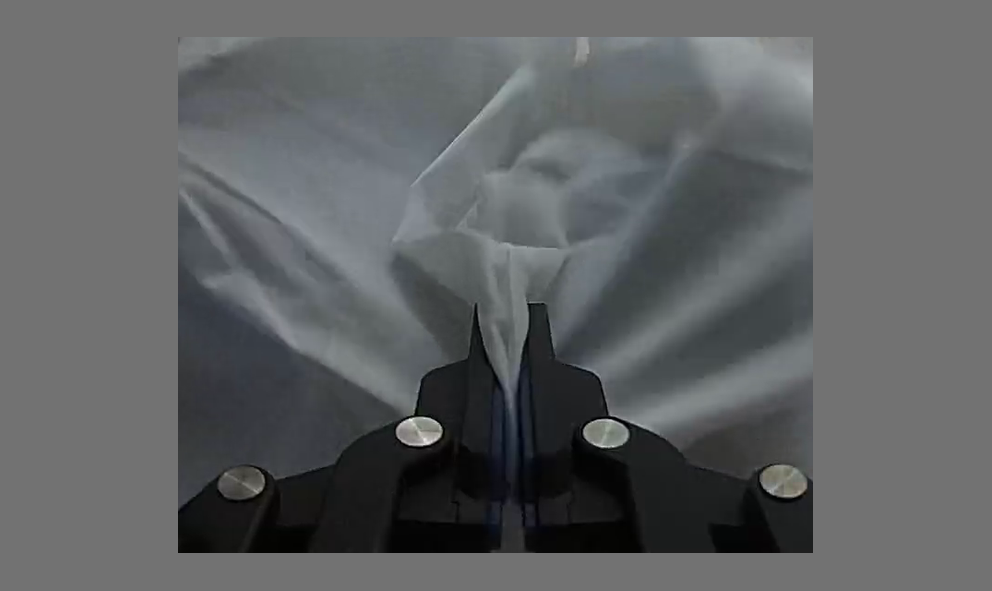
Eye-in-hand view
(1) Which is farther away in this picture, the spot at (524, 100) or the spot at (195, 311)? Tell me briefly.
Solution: The spot at (524, 100) is more distant.
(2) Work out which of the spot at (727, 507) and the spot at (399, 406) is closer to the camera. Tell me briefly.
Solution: That would be the spot at (727, 507).
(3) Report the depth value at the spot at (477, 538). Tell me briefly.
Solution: Maybe 3.0 inches.
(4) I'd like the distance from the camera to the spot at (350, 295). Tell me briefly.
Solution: About 7.5 inches.
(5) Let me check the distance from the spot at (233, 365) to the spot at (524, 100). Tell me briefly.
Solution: ~6.1 inches
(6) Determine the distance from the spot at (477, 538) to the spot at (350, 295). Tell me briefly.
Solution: It comes to 5.0 inches.
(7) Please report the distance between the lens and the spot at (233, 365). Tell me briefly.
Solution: Roughly 7.2 inches.
